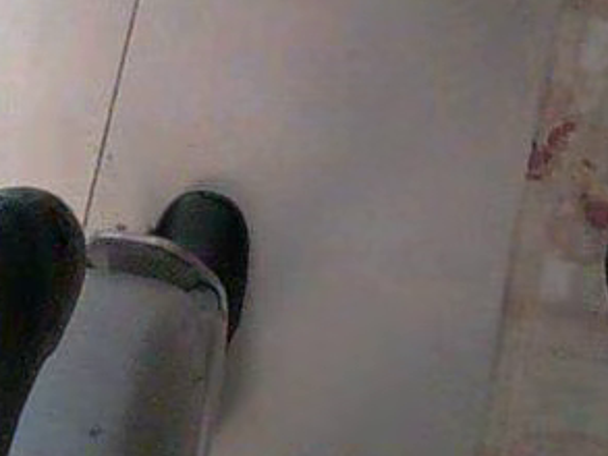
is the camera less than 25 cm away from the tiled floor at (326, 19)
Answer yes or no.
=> No.
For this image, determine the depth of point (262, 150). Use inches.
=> 23.8
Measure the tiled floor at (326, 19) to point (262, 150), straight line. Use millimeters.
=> 105
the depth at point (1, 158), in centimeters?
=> 60.1
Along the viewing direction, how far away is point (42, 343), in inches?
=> 3.8
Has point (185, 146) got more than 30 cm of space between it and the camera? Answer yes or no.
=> Yes.
